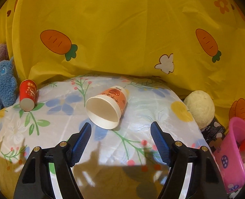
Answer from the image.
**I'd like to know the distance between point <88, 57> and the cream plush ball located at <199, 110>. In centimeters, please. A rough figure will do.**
39 centimeters.

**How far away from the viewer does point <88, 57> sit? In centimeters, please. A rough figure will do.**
27 centimeters.

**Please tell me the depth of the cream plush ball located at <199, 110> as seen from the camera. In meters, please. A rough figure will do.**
0.25 meters.

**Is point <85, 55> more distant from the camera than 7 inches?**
Yes.

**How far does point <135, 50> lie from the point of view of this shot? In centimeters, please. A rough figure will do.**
22 centimeters.

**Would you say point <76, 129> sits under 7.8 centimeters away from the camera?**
No.

